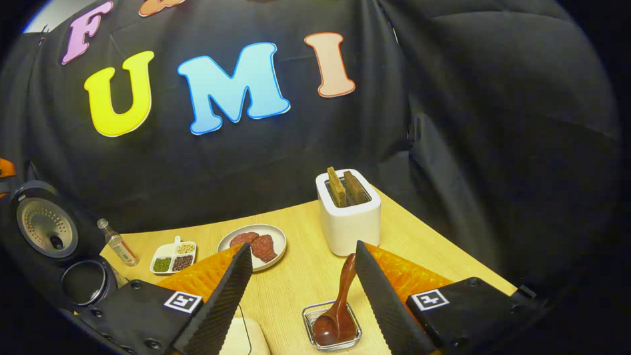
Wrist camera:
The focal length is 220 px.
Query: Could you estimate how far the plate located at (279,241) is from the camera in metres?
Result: 0.547 m
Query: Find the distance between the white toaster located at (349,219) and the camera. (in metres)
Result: 0.421 m
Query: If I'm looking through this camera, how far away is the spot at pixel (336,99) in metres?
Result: 0.765 m
